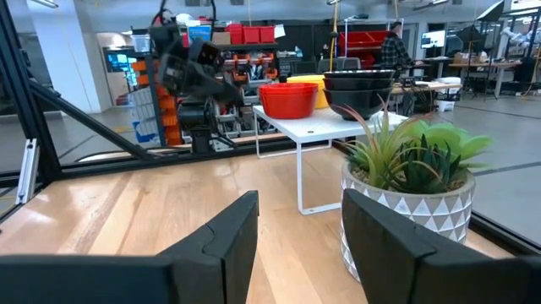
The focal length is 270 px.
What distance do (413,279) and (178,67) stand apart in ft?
1.650

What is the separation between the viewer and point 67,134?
371.5 cm

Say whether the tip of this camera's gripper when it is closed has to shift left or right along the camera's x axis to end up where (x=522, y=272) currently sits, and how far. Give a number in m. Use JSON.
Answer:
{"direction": "right", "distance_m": 0.023}

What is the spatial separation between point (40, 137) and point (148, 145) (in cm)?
249.8

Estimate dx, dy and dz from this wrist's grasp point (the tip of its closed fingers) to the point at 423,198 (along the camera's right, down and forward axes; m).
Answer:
(0.123, 0.021, 0.131)

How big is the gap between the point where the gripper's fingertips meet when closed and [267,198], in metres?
0.412

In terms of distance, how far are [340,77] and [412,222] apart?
39.5cm

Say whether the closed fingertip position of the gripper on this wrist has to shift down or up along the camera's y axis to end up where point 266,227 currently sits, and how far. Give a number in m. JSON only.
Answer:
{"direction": "down", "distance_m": 0.096}

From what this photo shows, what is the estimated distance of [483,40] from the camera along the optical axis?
461.4cm

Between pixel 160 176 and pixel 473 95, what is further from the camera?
pixel 473 95

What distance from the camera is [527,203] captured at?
198.4cm

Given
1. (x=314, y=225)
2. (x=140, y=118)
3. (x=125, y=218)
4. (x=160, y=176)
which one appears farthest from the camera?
(x=140, y=118)

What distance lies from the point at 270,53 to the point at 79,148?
2.505 m

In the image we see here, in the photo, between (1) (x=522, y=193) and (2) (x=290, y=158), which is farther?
(1) (x=522, y=193)

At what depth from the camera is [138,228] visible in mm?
442

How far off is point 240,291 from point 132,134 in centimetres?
355.6

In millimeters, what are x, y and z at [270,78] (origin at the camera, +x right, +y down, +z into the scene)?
(-13, -611, 2218)

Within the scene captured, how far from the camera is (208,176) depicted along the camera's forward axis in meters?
0.638

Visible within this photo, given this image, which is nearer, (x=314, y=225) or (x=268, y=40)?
(x=314, y=225)

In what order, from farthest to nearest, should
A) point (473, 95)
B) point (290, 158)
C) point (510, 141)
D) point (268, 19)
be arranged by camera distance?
point (473, 95) → point (268, 19) → point (510, 141) → point (290, 158)

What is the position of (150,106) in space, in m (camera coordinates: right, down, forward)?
(-1.216, -0.472, 2.753)

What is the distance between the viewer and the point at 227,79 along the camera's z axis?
21.64 inches

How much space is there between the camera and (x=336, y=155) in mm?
714

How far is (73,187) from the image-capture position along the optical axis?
24.16 inches

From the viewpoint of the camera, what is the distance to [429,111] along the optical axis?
3769 millimetres

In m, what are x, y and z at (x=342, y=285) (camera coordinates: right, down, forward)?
(0.080, 0.149, 0.307)

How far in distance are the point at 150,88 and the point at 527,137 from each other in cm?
431.4
